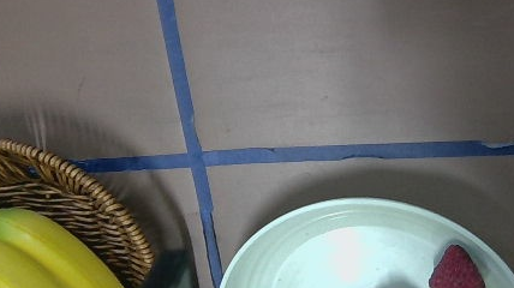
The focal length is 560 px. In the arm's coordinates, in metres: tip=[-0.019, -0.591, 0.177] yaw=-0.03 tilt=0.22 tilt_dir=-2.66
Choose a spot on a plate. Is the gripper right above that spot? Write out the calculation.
Plate: pixel (321, 264)
Spot straight below the gripper: (401, 102)
Error right in the image ≈ -0.047 m
Error up in the image ≈ -0.107 m
Image right, in the arm's axes = (cos(yaw), sin(yaw)) = (cos(-0.03), sin(-0.03)) = (1.000, -0.030)
Image up, in the arm's axes = (-sin(yaw), cos(yaw)) = (0.030, 1.000)
Move = error right × image right + error up × image up = -0.047 × (1.000, -0.030) + (-0.107) × (0.030, 1.000) = (-0.050, -0.106) m
New position = tip + move = (-0.019, -0.591) + (-0.050, -0.106) = (-0.069, -0.697) m
Length of the move = √((-0.050)² + (-0.106)²) = 0.117 m
Lined up (within 0.02 m)? 0.117 ≥ 0.02, so no
